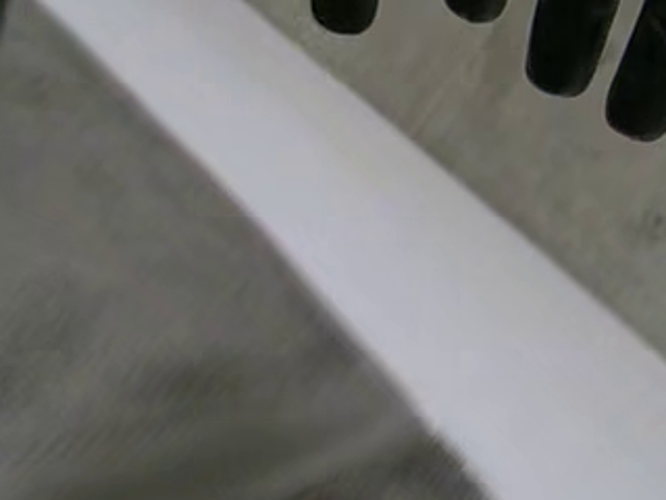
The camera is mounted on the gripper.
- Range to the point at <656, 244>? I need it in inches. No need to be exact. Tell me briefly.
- 25 in from the camera.
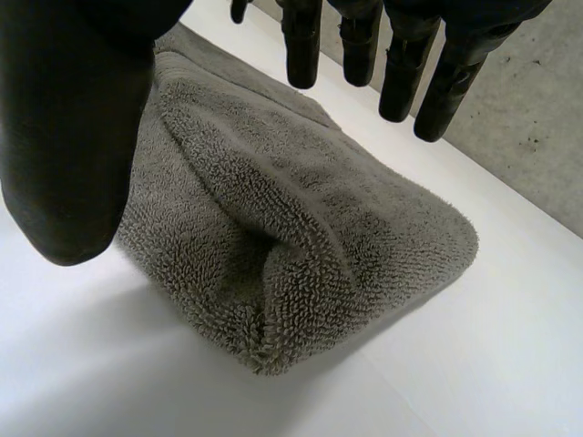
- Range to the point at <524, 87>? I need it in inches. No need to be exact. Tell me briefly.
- 22 in from the camera.
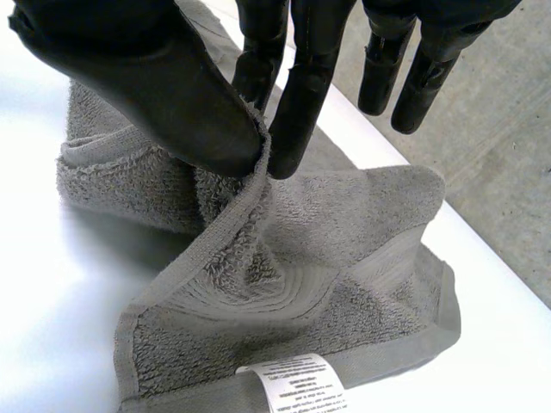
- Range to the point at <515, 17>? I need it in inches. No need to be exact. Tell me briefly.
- 23 in from the camera.
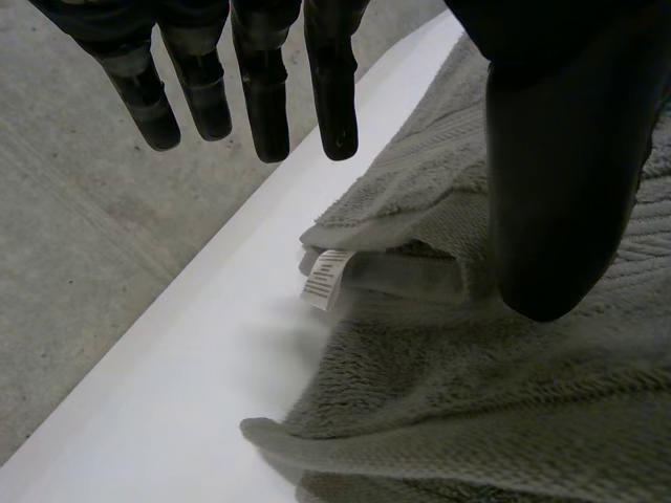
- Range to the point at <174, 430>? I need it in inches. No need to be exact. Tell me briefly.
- 10 in from the camera.
